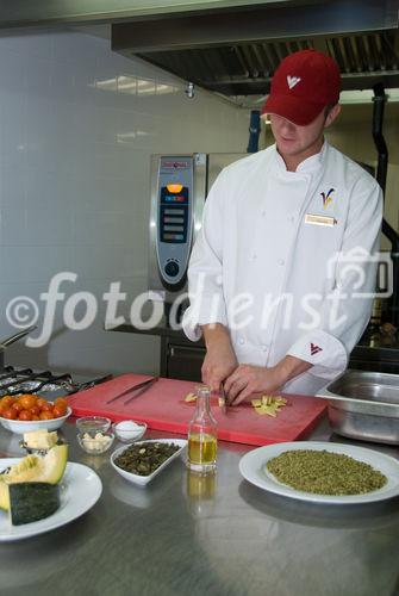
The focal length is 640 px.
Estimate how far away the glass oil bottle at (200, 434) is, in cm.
131.3
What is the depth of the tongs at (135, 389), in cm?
184.5
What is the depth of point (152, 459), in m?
1.26
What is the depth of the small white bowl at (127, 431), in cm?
146.9
